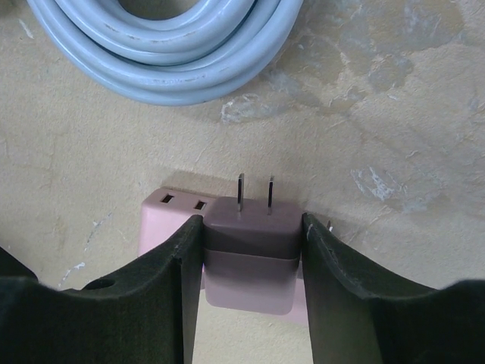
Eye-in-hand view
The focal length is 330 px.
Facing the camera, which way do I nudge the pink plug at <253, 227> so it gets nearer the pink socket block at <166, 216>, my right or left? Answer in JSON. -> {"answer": "right"}
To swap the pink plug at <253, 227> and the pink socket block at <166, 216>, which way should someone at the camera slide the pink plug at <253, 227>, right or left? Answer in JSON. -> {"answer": "left"}
